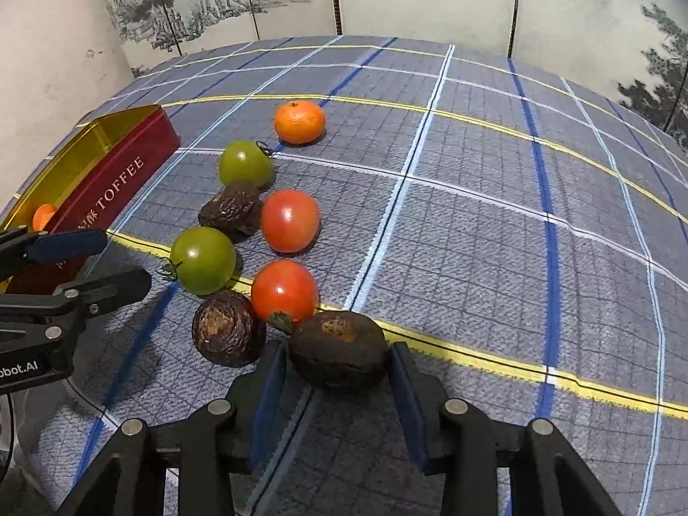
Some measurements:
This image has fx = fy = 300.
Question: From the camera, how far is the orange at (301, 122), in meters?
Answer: 0.205 m

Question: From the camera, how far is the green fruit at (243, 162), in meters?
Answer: 0.175 m

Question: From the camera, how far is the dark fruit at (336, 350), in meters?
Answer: 0.104 m

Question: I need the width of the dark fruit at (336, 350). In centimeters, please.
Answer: 3.7 cm

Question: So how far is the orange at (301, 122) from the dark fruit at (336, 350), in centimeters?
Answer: 17.5 cm

